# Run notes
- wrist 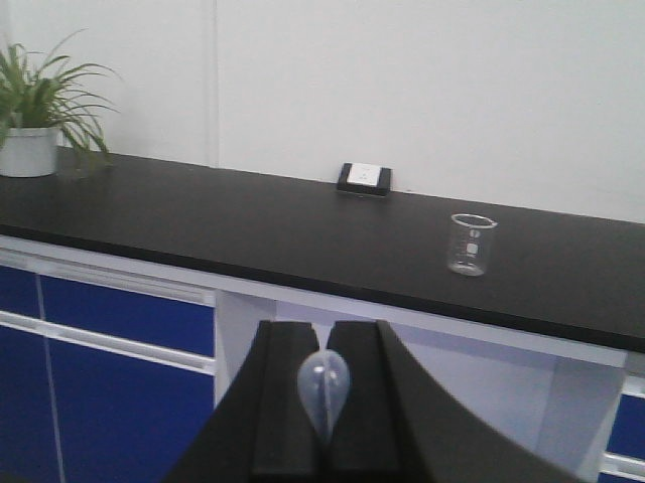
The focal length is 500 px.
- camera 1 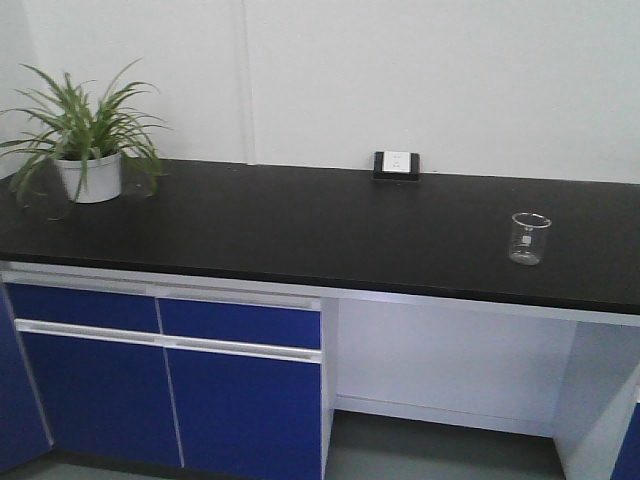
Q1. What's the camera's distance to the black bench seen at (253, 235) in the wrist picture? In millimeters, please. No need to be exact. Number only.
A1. 1001

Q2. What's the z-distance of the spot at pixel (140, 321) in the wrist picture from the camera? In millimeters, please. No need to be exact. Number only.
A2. 968

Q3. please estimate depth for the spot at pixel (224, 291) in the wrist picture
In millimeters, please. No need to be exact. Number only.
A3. 925

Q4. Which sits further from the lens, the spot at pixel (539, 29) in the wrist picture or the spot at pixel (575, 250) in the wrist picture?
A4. spot at pixel (539, 29) in the wrist picture

